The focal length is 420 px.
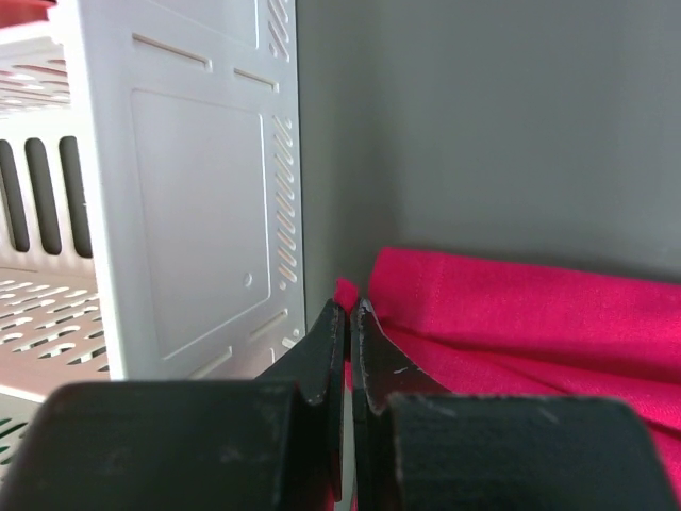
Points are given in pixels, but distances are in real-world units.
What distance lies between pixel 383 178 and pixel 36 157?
175 mm

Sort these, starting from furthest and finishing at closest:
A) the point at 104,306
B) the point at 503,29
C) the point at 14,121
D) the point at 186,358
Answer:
1. the point at 14,121
2. the point at 503,29
3. the point at 186,358
4. the point at 104,306

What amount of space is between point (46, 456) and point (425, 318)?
0.13 metres

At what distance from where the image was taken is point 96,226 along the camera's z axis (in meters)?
0.08

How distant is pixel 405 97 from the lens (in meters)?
0.14

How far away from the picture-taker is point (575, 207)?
13.1cm

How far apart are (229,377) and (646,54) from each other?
0.15m

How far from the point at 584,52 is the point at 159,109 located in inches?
4.69

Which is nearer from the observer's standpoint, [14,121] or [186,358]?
[186,358]

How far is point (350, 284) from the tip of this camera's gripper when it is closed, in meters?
0.01

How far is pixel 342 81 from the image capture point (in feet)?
0.48

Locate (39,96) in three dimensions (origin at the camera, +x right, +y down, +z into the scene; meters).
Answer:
(-0.108, -0.056, 0.144)

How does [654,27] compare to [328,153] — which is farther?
[328,153]

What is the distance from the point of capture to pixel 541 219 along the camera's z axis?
0.443 ft

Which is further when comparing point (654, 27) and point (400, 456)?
point (654, 27)

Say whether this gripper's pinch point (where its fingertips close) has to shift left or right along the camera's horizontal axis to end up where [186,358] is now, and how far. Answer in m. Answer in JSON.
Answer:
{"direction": "left", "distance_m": 0.041}

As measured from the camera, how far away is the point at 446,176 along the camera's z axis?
0.466 feet

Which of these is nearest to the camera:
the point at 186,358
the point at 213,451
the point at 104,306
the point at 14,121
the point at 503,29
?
the point at 213,451

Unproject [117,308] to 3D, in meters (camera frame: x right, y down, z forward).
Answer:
(-0.047, 0.011, 0.084)

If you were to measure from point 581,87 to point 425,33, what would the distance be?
0.05 metres

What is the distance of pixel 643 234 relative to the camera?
12.6 cm

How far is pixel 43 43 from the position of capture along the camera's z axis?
80mm

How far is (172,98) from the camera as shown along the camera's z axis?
0.10m

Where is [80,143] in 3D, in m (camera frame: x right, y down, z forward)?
(-0.050, -0.021, 0.078)

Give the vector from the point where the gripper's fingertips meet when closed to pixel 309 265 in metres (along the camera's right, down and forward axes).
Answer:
(-0.016, -0.015, 0.018)

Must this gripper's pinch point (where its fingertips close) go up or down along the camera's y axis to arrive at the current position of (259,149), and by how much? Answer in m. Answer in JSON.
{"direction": "up", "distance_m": 0.053}
